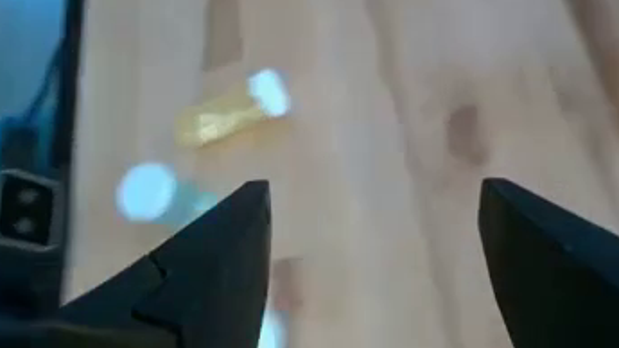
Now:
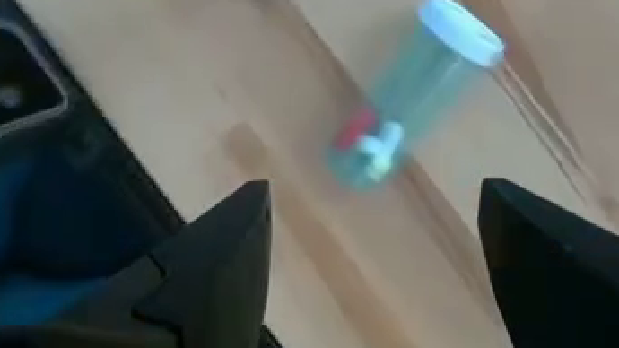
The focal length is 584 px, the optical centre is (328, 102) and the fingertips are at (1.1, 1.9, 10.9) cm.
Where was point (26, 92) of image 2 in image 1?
[34, 228]
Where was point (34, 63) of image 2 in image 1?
[50, 214]
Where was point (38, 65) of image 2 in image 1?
[51, 217]
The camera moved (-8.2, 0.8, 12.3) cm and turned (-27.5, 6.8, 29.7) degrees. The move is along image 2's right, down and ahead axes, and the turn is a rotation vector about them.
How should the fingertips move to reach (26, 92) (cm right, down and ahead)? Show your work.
Same point in image 1: (34, 228)
Lens distortion: small
Without the rotation = (34, 228) rotated by (27.5, -6.8, -29.7) degrees = (-6, 106)
Shift in x = -6 - 26 = -32 px
Pixels from centre = -6 - 328 = -334 px
Depth = (focal length × move right - pixels from centre × move ahead) / shift = (584 × (-8.2) - (-334) × 12.3) / (-32) = (-4788.8 - (-4108.2)) / (-32) = -680.6 / (-32) = 21.3 cm
Right of the camera = (x - centre x) × depth / focal length = (26 - 328) × 21.3 / 584 = -11.0 cm
Down from the camera = (y - centre y) × depth / focal length = (92 - 102) × 21.3 / 584 = -0.4 cm
Offset = (right, down, depth) - fingertips = (-11.0, -0.4, 21.3) - (1.1, 1.9, 10.9) = (-12.1, -2.3, 10.4) cm
Between the fingers? no
